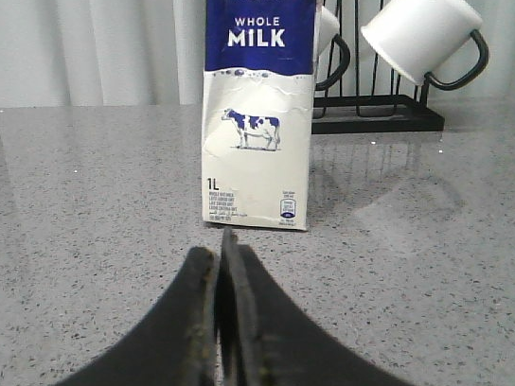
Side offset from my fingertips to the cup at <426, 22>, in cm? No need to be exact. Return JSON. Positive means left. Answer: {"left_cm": -21}
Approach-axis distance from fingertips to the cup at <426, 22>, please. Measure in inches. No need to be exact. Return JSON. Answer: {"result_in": 15}
